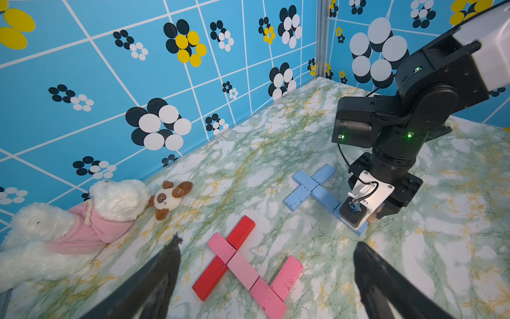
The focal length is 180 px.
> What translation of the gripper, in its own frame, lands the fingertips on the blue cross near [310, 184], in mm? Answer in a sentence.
The fingertips will meet the blue cross near [310, 184] after a gripper-frame move of 116 mm to the right, 178 mm down and 290 mm forward.
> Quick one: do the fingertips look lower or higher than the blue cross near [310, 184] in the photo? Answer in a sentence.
The fingertips are lower in the photo.
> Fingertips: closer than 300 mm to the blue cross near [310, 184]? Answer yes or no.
no
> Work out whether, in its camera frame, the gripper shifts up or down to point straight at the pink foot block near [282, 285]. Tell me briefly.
Down, as the camera sees it.
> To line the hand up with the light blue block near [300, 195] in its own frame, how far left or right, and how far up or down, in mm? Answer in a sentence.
It's 87 mm to the right and 191 mm down in the gripper's frame.
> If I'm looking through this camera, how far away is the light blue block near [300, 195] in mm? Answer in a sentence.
It's roughly 420 mm from the lens.
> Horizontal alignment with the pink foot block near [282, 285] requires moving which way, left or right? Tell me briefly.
Right!
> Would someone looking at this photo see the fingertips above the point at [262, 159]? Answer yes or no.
No.
